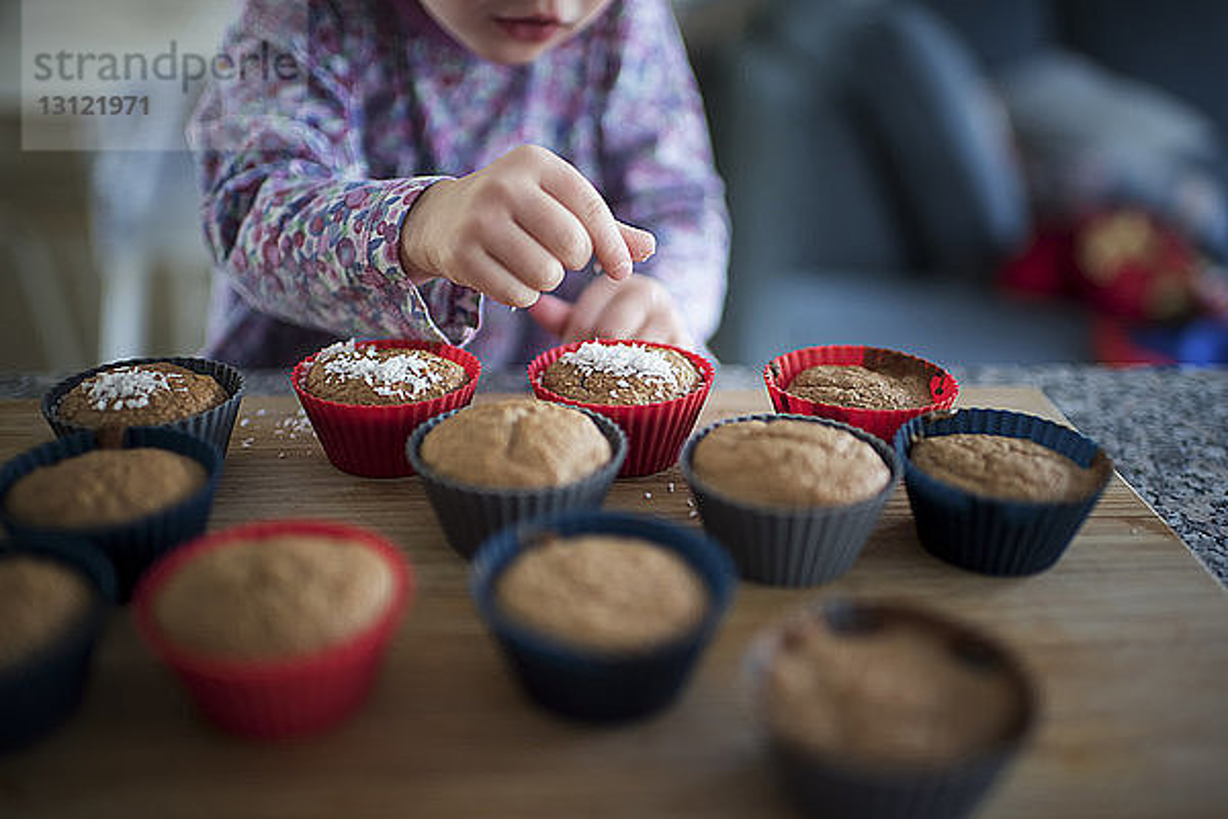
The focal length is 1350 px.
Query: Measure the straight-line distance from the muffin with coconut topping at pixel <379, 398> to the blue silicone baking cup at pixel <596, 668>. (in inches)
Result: Around 7.2in, point to point.
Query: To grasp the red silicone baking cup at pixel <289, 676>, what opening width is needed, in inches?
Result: The red silicone baking cup at pixel <289, 676>: about 2.4in.
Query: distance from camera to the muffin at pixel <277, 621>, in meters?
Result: 0.354m from the camera.
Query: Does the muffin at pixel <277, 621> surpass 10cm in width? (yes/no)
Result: no
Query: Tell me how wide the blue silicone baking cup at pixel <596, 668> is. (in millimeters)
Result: Roughly 62mm.
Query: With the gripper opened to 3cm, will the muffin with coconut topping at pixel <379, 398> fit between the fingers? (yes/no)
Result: no
